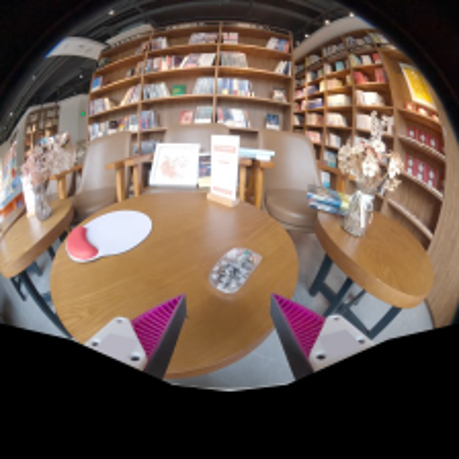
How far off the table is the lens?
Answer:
The camera is at 9.0 inches.
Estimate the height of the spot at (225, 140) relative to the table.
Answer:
Its height is 7.9 inches.
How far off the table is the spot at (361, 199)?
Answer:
Its height is 4.6 inches.
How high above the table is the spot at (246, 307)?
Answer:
It's 0.0 inches up.
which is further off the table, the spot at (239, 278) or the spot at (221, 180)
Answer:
It's the spot at (221, 180).
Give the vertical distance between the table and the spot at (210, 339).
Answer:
It's 0.0 inches up.
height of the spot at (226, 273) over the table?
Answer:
Its height is 0.7 inches.
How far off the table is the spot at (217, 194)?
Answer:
Its height is 0.8 inches.
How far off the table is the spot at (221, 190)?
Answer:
Its height is 1.5 inches.
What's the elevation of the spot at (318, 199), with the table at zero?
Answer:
It's 1.3 inches up.
